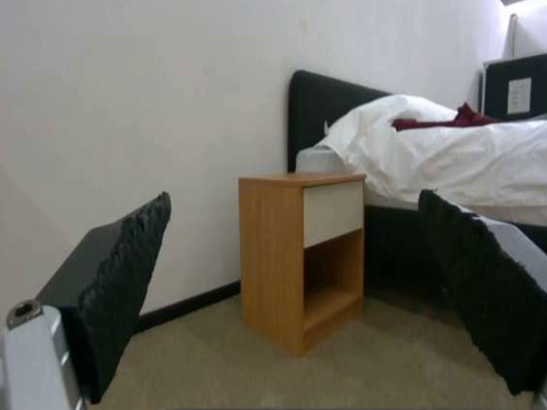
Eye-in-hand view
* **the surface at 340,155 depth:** 127 cm
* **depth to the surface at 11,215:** 89 cm
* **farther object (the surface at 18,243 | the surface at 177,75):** the surface at 177,75
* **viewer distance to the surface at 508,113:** 347 cm
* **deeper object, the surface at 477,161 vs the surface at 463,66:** the surface at 463,66
